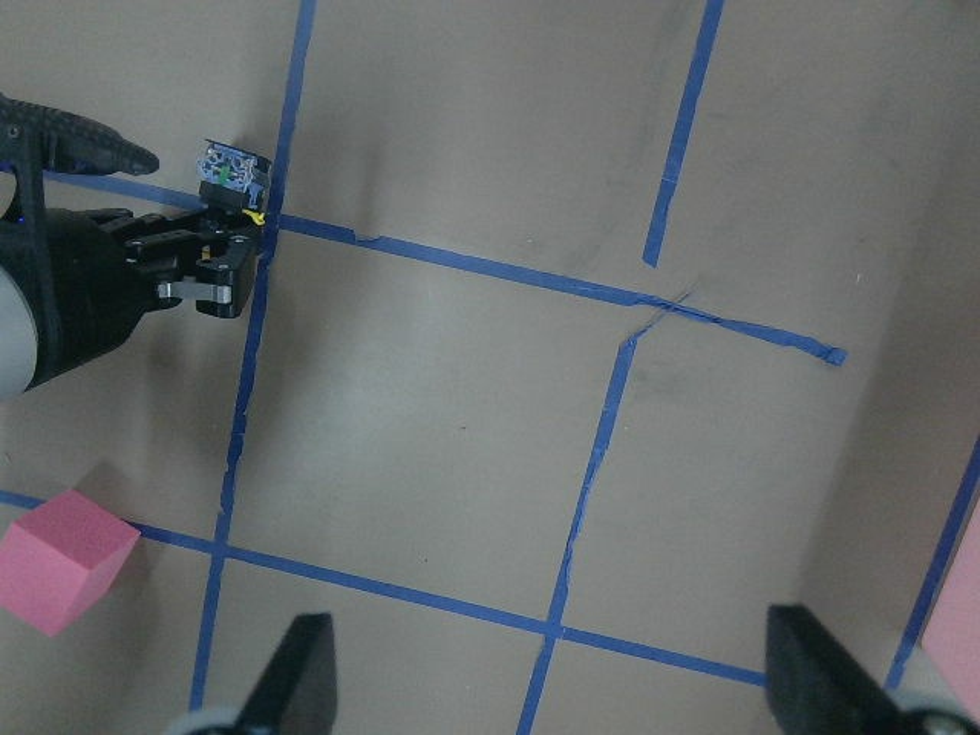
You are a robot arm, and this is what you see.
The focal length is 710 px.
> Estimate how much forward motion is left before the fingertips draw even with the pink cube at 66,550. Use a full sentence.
The approach depth from the fingertips to the pink cube at 66,550 is about 0.290 m.
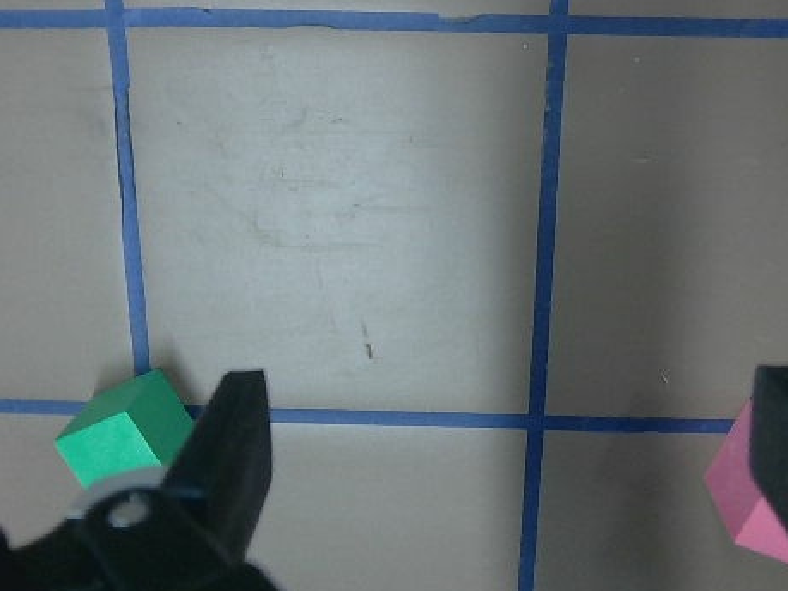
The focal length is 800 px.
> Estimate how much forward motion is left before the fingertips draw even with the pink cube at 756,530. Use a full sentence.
The approach depth from the fingertips to the pink cube at 756,530 is about 0.248 m.
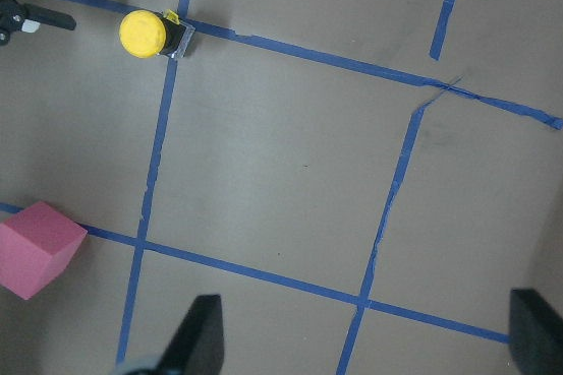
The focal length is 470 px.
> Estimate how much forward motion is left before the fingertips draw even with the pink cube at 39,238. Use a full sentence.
The approach depth from the fingertips to the pink cube at 39,238 is about 0.291 m.
